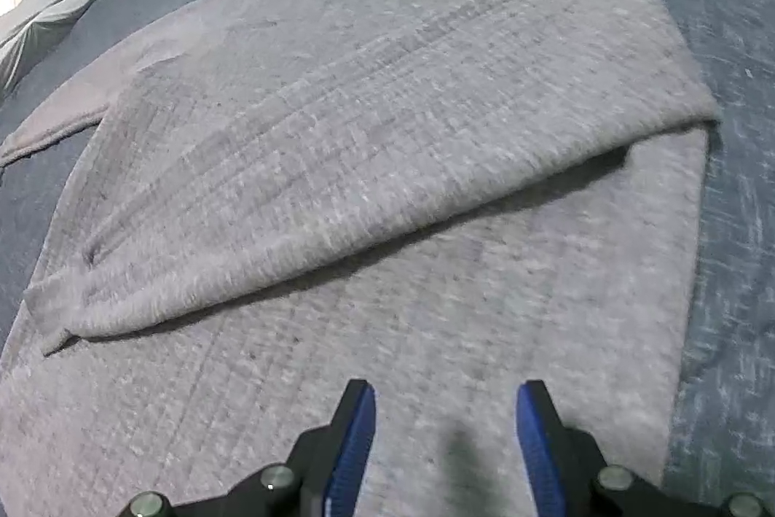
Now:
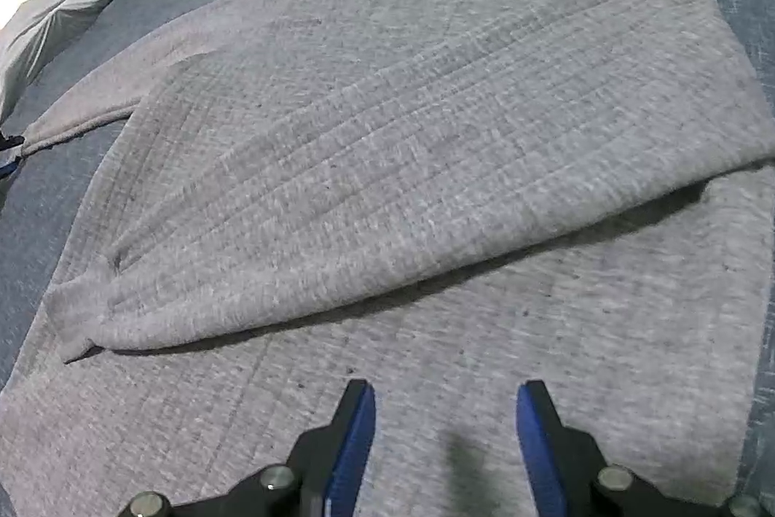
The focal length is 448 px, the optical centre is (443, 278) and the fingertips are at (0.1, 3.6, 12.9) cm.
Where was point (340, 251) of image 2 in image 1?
[286, 231]
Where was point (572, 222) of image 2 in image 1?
[494, 189]
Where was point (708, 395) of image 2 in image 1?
[632, 346]
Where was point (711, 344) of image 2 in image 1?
[633, 297]
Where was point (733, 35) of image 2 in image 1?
[664, 9]
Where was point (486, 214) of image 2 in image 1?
[414, 187]
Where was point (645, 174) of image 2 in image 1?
[565, 141]
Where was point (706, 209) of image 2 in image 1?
[629, 171]
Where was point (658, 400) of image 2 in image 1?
[583, 354]
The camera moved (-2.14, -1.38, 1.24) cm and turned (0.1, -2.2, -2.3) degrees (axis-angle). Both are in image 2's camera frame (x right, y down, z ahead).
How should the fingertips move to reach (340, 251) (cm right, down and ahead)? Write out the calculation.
Same point in image 1: (286, 231)
Lens distortion: too large to triangulate
Estimated depth ~ 20.4 cm
Right of the camera = (x - centre x) * depth / focal length = (340 - 443) * 20.4 / 448 = -4.7 cm
Down from the camera = (y - centre y) * depth / focal length = (251 - 278) * 20.4 / 448 = -1.2 cm
Offset = (right, down, depth) - fingertips = (-4.7, -1.2, 20.4) - (0.1, 3.6, 12.9) = (-4.8, -4.8, 7.5) cm
Would closing now pinch that exact spot? no
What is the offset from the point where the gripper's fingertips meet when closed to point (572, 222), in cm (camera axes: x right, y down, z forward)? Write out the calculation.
Same point in image 1: (494, 189)
Lens distortion: small
With the camera's turn undone = (494, 189) rotated by (-0.1, 2.2, 2.3) degrees = (515, 192)
Shift in x = 515 - 572 = -57 px
Pixels from centre = 515 - 443 = 72 px
Depth = (focal length * move right - pixels from centre * move ahead) / shift = (448 * (-2.14) - 72 * 1.24) / (-57) = (-958.72 - 89.28) / (-57) = -1048 / (-57) = 18.4 cm
Right of the camera ~ 5.5 cm
Down from the camera ~ -2.4 cm
Offset = (right, down, depth) - fingertips = (5.5, -2.4, 18.4) - (0.1, 3.6, 12.9) = (5.4, -6.0, 5.5) cm
Would closing now pinch that exact spot? no
